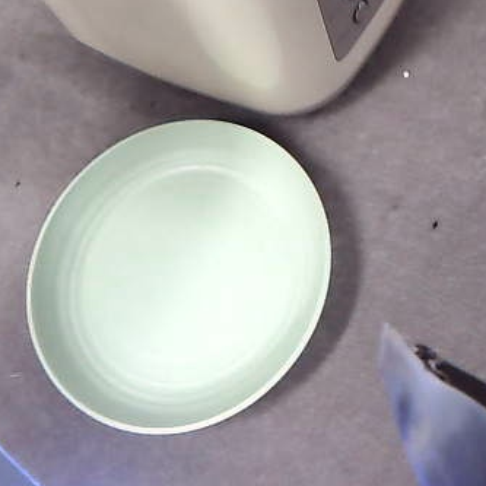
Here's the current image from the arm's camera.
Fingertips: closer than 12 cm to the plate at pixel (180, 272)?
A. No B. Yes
A
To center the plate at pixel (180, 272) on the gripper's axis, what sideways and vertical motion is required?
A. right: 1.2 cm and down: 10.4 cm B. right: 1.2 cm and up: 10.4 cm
A
